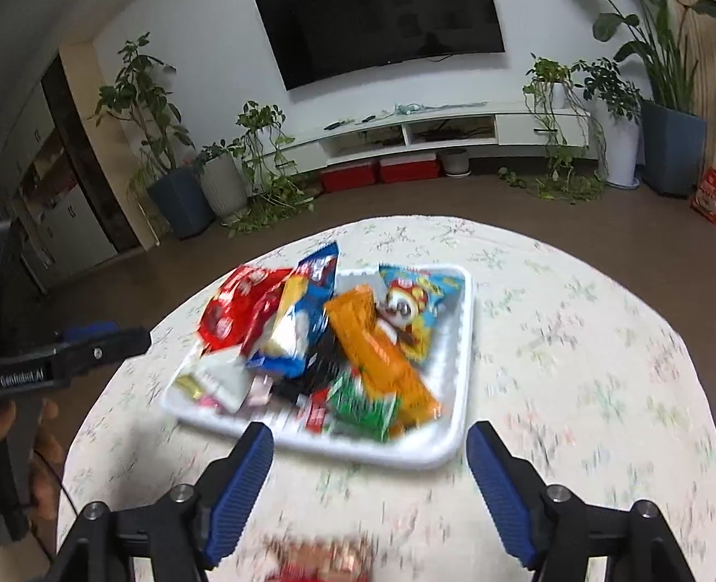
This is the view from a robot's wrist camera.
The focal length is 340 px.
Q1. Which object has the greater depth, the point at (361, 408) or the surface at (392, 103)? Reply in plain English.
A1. The surface at (392, 103) is further.

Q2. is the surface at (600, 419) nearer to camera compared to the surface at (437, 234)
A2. Yes

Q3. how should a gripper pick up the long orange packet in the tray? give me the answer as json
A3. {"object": "long orange packet", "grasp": "pinch it across its narrow side near the middle", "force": "gentle, so the contents don't get crushed", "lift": "straight up and slowly, so the other packets stay in the tray"}

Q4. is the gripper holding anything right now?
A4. no, its jaws are open and there's nothing between them.

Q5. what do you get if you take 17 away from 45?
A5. 45 minus 17 is 28.

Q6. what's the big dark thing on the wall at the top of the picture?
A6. it's a flat-screen tv mounted on the wall.

